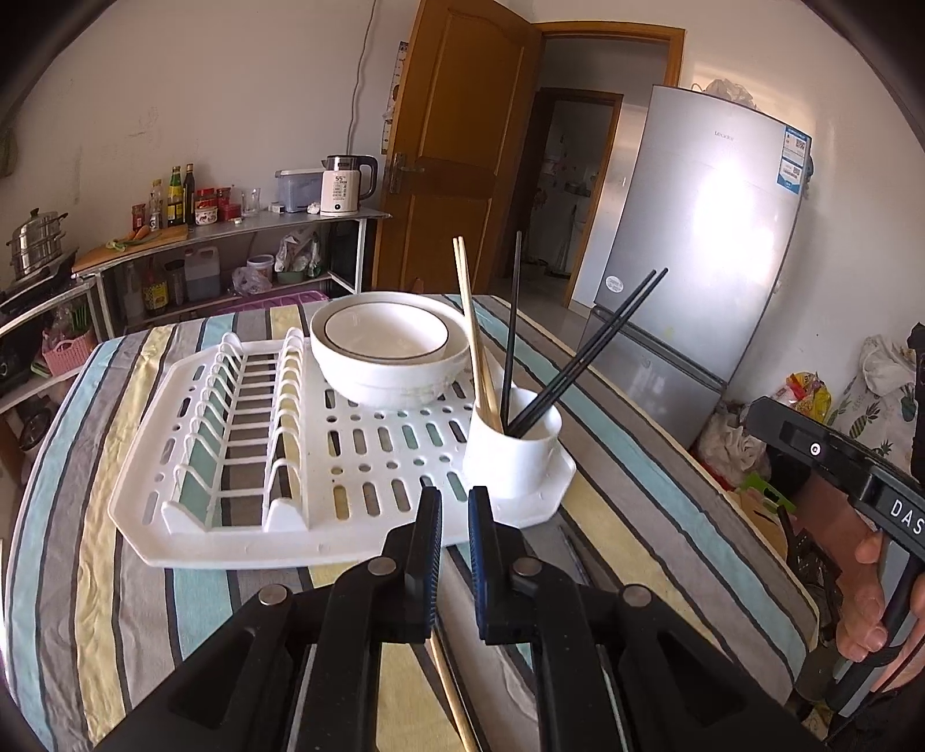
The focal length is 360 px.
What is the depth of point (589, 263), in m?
2.678
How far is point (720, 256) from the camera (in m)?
0.671
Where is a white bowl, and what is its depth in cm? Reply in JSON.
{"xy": [393, 384], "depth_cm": 28.1}
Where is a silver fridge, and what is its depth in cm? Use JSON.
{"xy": [717, 184], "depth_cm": 59.2}
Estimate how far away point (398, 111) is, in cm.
103.9
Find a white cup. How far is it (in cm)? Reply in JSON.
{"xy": [509, 465], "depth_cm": 25.1}
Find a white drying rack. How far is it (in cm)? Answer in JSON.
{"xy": [252, 465], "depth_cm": 25.4}
